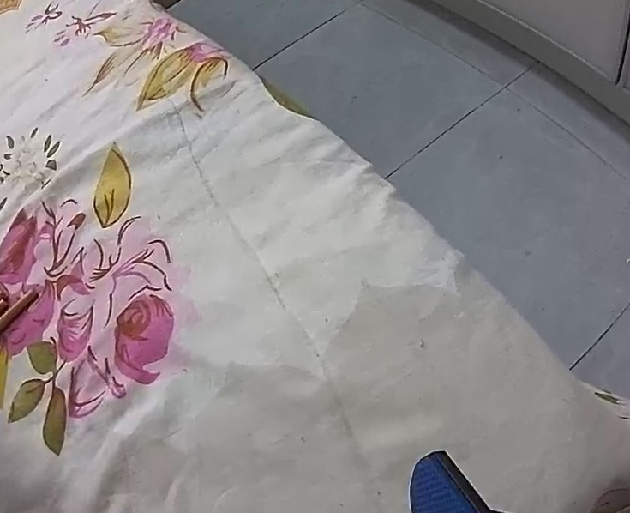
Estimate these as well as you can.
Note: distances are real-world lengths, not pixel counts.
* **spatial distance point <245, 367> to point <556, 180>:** 51.3 centimeters
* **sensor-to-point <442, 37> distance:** 72.7 centimeters
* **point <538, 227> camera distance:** 55.5 centimeters
